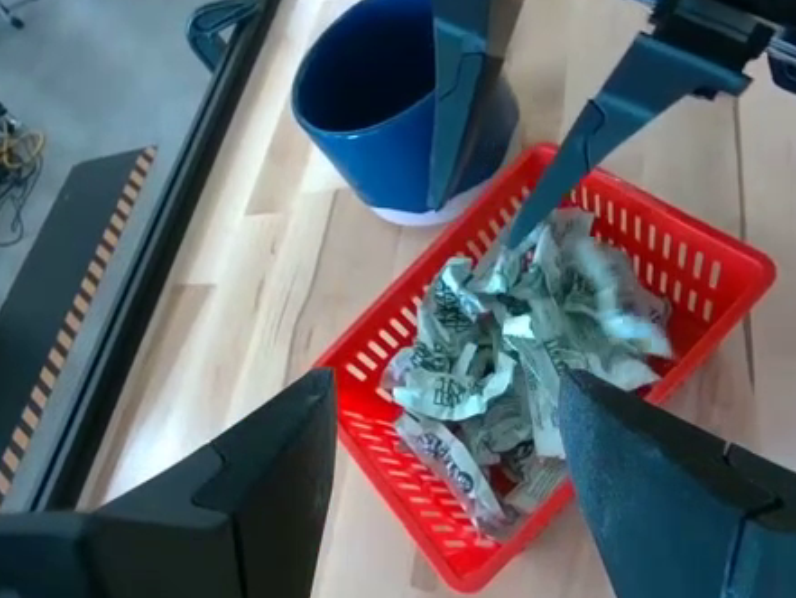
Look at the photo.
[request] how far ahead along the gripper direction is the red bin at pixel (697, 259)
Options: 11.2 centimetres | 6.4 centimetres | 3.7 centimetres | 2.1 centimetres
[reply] 11.2 centimetres
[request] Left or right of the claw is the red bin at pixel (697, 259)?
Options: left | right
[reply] right
